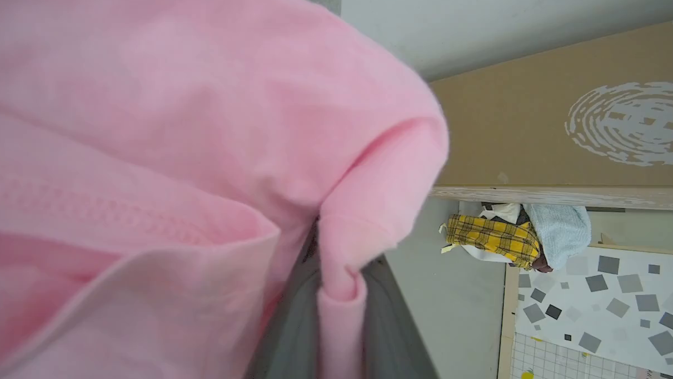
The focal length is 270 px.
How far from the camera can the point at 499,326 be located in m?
1.248

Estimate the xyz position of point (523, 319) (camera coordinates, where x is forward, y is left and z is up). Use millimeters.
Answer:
(1084, -754, -524)

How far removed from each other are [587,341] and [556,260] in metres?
0.599

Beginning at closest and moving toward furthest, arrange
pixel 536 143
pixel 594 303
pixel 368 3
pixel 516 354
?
pixel 536 143 → pixel 368 3 → pixel 594 303 → pixel 516 354

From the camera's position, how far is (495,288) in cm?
123.1

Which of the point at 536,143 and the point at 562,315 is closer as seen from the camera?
the point at 536,143

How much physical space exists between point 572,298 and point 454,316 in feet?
1.442

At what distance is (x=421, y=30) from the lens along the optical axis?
496mm

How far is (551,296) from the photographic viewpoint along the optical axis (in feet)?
3.337

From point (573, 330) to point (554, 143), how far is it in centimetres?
103.0

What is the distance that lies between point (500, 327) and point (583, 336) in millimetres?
348

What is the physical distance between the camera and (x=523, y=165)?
1.154 ft

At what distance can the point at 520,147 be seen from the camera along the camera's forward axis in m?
0.356

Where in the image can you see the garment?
(181,127)

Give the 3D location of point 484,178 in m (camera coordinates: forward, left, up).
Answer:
(0.388, -0.211, 0.015)

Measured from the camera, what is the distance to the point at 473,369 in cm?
109.4

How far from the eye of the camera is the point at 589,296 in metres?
0.928
